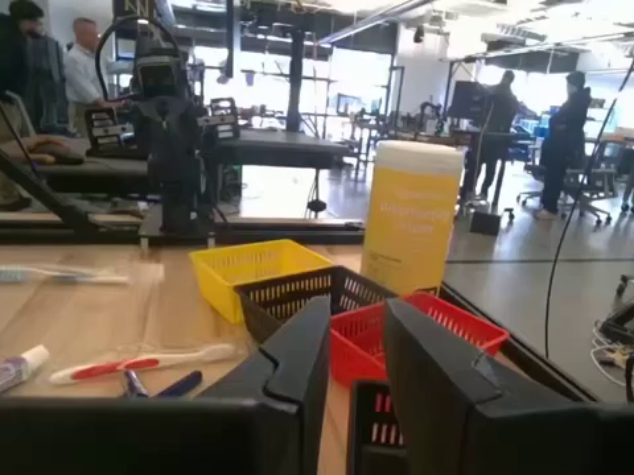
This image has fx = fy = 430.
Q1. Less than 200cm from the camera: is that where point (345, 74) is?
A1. no

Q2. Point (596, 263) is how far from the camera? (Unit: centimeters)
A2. 342.6cm

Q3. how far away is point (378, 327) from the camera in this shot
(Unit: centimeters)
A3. 44.3cm

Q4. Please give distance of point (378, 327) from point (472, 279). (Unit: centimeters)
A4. 260.0cm

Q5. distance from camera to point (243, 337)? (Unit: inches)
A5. 18.2in

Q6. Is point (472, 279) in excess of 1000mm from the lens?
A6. yes

